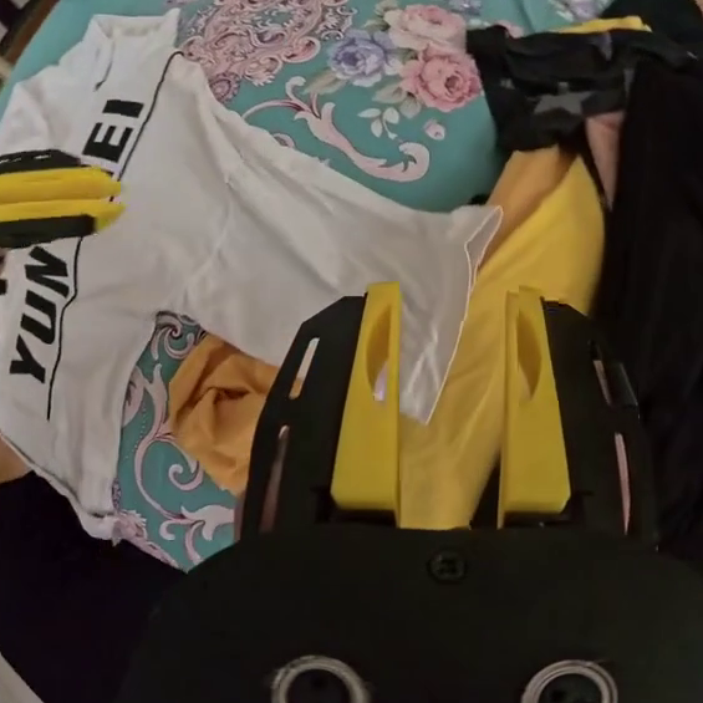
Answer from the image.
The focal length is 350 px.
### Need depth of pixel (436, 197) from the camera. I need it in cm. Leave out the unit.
31.6

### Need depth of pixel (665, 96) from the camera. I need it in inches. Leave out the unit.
7.3

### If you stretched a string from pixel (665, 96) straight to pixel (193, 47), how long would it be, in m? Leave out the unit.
0.589

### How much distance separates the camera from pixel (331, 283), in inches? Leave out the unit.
11.9

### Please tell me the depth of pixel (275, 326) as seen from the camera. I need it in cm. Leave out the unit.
32.0

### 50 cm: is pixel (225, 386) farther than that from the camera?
no

